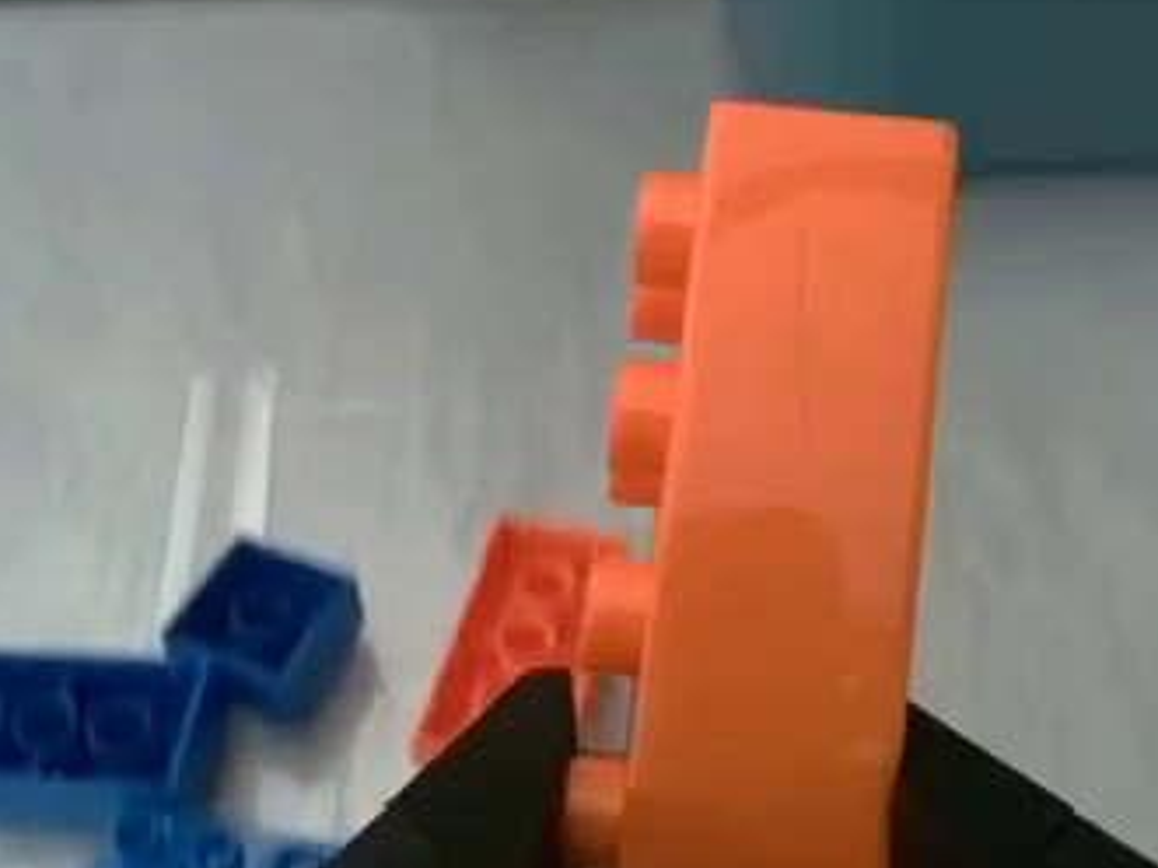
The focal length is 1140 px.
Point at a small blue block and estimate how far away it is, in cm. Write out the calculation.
Pixel: (267, 621)
Endpoints: (205, 581), (342, 672)
Size in pixels = sqrt((342 - 205)^2 + (672 - 581)^2) = 164 px
Real size: about 3.6 cm
Distance = focal length * real size / size in pixels = 1140 * 3.6 / 164 = 25.0 cm
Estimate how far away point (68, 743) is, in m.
0.229
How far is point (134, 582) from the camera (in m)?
0.288
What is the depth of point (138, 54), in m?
0.469
